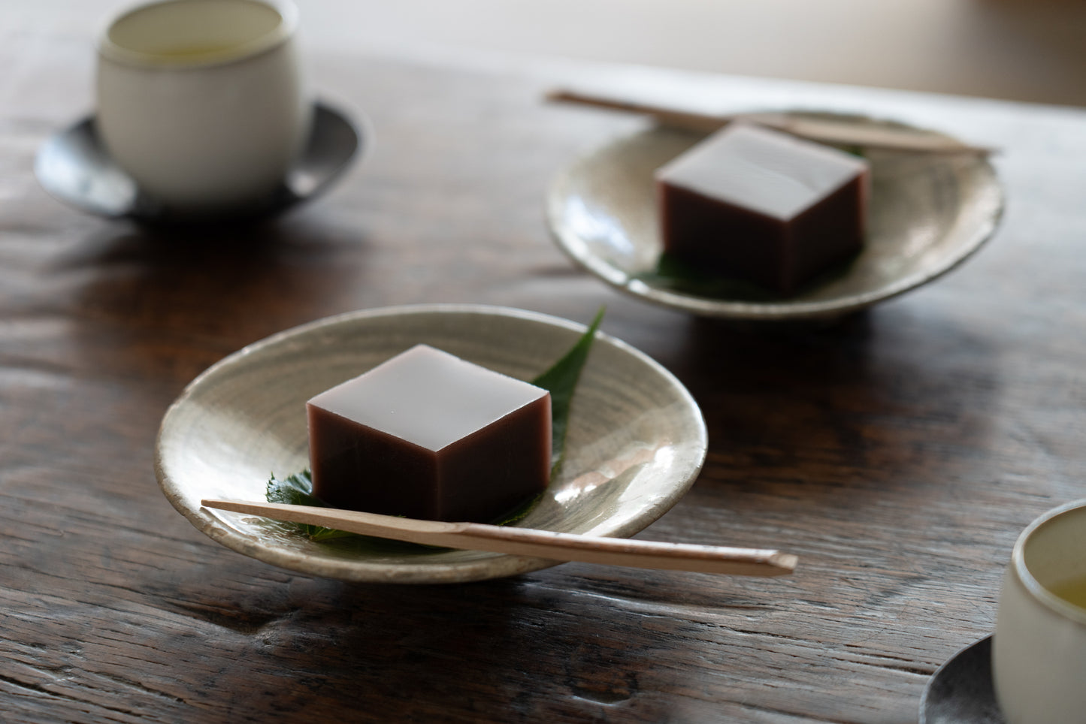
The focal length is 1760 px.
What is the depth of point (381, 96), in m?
0.744
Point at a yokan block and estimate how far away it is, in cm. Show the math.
Pixel: (430, 438)
Edge pixels: (310, 441), (549, 438)
Span in pixels = sqrt((549 - 310)**2 + (441 - 438)**2) = 239 px
Physical span ~ 6.2 cm
Distance = focal length * physical span / span in pixels = 1760 * 6.2 / 239 = 45.7 cm
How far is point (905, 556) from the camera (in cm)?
45.8
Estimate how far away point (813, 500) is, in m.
0.481
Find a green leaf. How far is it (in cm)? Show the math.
Pixel: (561, 424)
Edge pixels: (303, 532), (603, 317)
Span in pixels = sqrt((603 - 303)**2 + (532 - 317)**2) = 369 px
Physical span ~ 10.2 cm
Distance = focal length * physical span / span in pixels = 1760 * 10.2 / 369 = 48.7 cm
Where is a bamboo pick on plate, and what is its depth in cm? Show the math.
Pixel: (531, 543)
Edge pixels: (201, 504), (792, 569)
Span in pixels = sqrt((792 - 201)**2 + (569 - 504)**2) = 595 px
Physical span ~ 13.6 cm
Distance = focal length * physical span / span in pixels = 1760 * 13.6 / 595 = 40.2 cm
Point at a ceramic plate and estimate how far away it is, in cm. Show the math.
Pixel: (316, 357)
Edge pixels: (160, 440), (703, 426)
Span in pixels = sqrt((703 - 160)**2 + (440 - 426)**2) = 543 px
Physical span ~ 14.6 cm
Distance = focal length * physical span / span in pixels = 1760 * 14.6 / 543 = 47.3 cm
